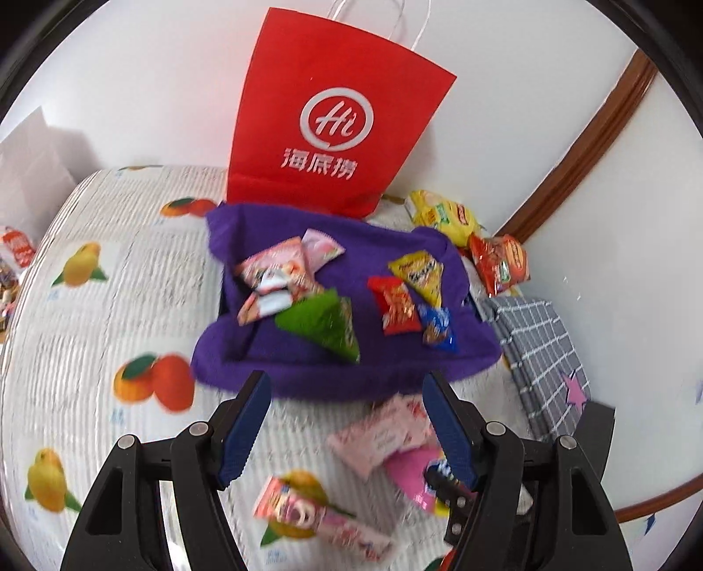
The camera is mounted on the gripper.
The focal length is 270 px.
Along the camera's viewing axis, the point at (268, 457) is 192 mm out.
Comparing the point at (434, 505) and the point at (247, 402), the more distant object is the point at (434, 505).
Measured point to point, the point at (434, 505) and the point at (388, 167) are 395 mm apart.
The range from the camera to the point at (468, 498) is 155 mm.
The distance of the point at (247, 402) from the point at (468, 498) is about 188 mm.
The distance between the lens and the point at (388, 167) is 332 mm.
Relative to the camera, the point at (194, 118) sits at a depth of 291 mm.
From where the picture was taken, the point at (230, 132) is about 335 mm away.
